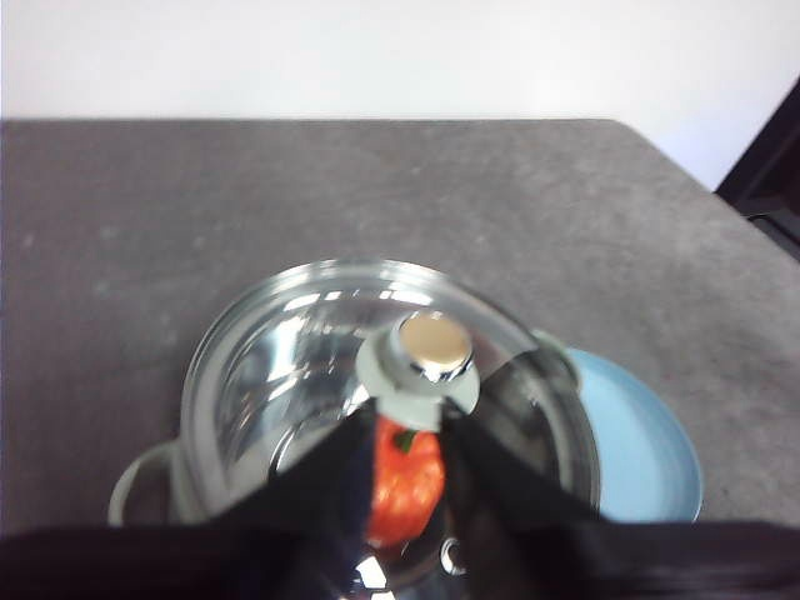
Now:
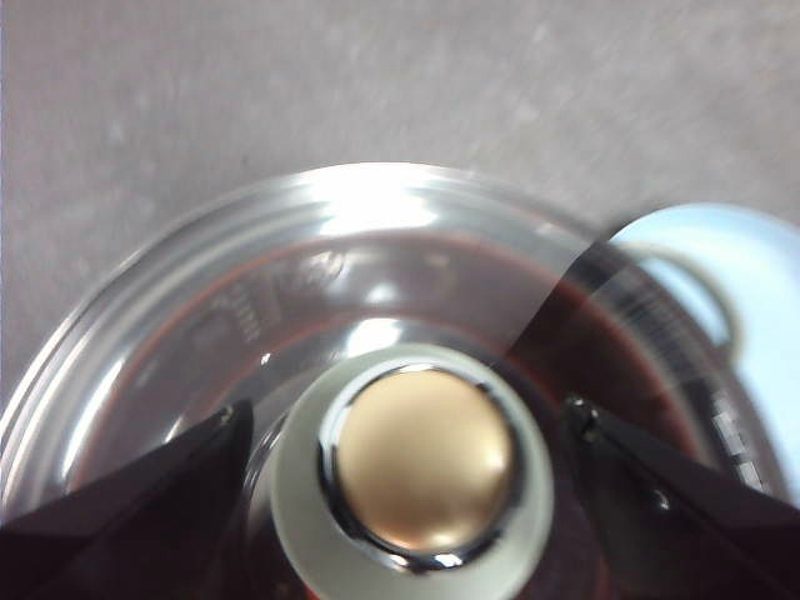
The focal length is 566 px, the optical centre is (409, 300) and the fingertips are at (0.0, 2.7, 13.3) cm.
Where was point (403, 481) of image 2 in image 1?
[429, 344]
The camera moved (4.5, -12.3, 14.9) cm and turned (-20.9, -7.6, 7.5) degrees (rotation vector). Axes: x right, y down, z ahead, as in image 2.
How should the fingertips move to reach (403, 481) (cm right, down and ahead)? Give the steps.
Match in image 1: (429, 344)
Lens distortion: small
With the camera's turn undone = (429, 344) rotated by (20.9, 7.6, -7.5) degrees = (500, 124)
Disparity in y = 124 - 481 = -357 px
Pixels from centre = 124 - 300 = -176 px
Depth = (focal length × move down - pixels from centre × move ahead) / disparity = (566 × (-12.3) - (-176) × 14.9) / (-357) = (-6961.8 - (-2622.4)) / (-357) = -4339.4 / (-357) = 12.2 cm
Right of the camera = (x - centre x) × depth / focal length = (403 - 409) × 12.2 / 566 = -0.1 cm
Down from the camera = (y - centre y) × depth / focal length = (481 - 300) × 12.2 / 566 = 3.9 cm
From the fingertips = (right, down, depth) - fingertips = (-0.1, 3.9, 12.2) - (0.0, 2.7, 13.3) = (-0.1, 1.2, -1.1) cm
Between the fingers? yes
